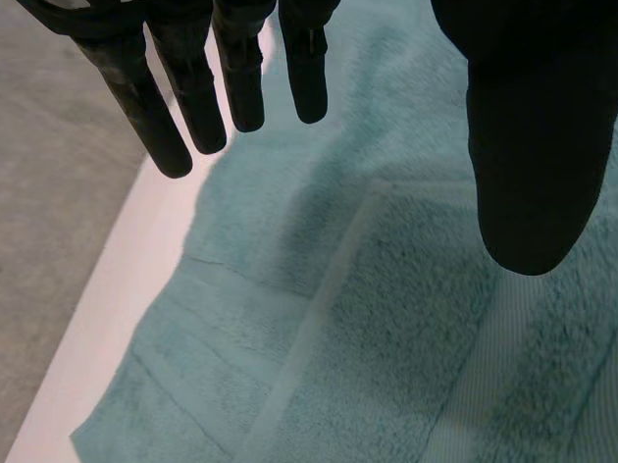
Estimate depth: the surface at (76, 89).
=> 55.1 centimeters
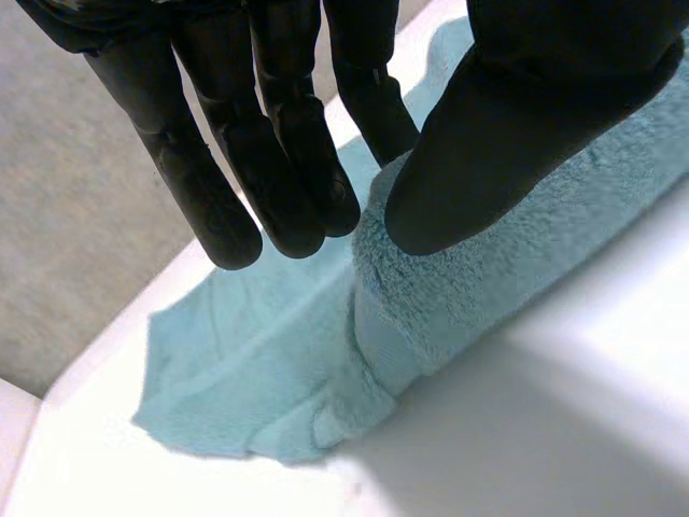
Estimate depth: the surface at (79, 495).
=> 40.2 centimeters
